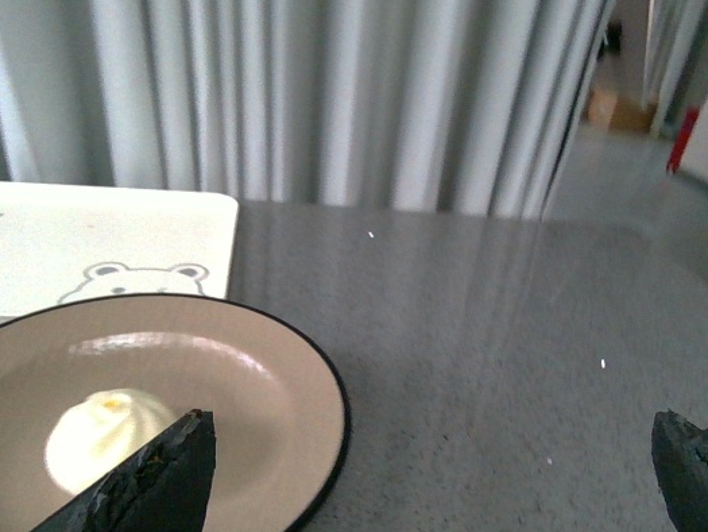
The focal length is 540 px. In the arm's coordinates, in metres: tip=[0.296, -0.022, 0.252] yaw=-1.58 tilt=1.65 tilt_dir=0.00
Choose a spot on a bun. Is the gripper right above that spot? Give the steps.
Bun: pixel (103, 436)
Going straight down, the gripper lands: below the image
Gap right in the image ≈ -0.119 m
Gap up in the image ≈ 0.107 m
Image right, in the arm's axes = (cos(yaw), sin(yaw)) = (cos(-1.58), sin(-1.58)) = (-0.009, -1.000)
Image up, in the arm's axes = (-sin(yaw), cos(yaw)) = (1.000, -0.009)
Move = gap right × image right + gap up × image up = -0.119 × (-0.009, -1.000) + 0.107 × (1.000, -0.009) = (0.108, 0.118) m
Target = tip + move = (0.296, -0.022) + (0.108, 0.118) = (0.404, 0.096) m
Distance to move = √(0.108² + 0.118²) = 0.160 m
Lined up (within 0.02 m)? 0.160 ≥ 0.02, so no
